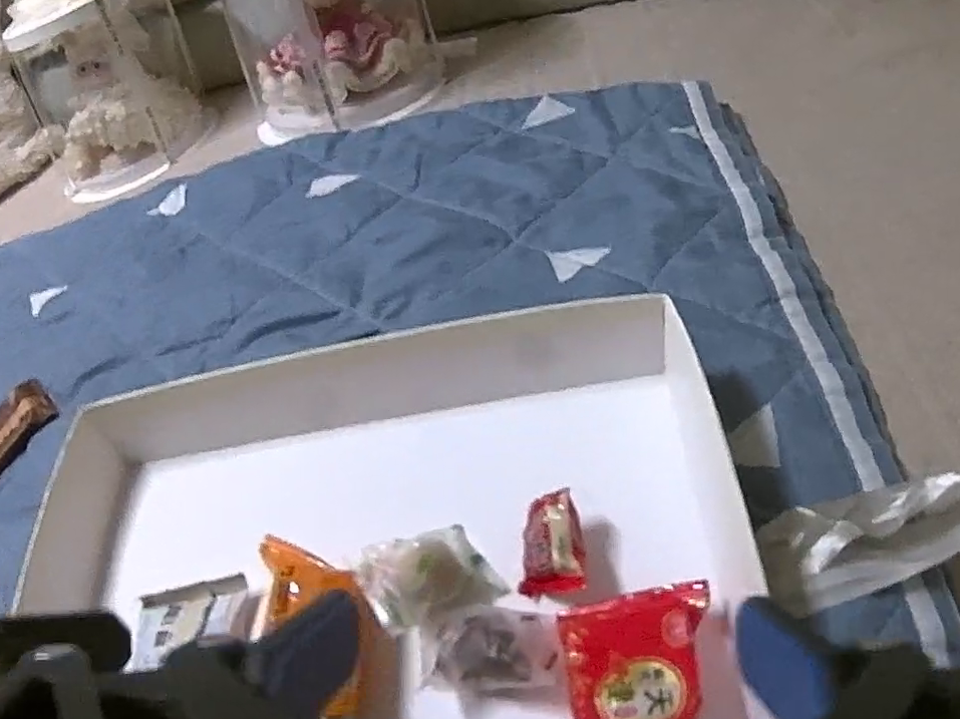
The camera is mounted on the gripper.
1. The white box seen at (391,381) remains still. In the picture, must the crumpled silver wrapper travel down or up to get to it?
Up.
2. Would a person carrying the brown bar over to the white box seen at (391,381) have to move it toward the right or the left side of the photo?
Right.
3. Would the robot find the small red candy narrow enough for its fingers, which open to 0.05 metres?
Yes.
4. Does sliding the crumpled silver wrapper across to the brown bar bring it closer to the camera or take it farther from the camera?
Farther.
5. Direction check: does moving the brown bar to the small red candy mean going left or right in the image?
Right.
